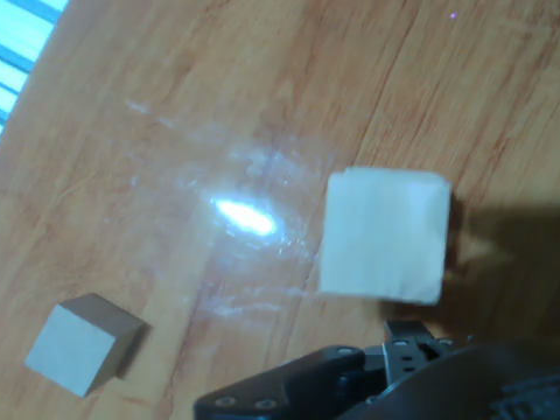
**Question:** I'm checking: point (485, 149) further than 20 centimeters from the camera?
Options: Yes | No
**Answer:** Yes

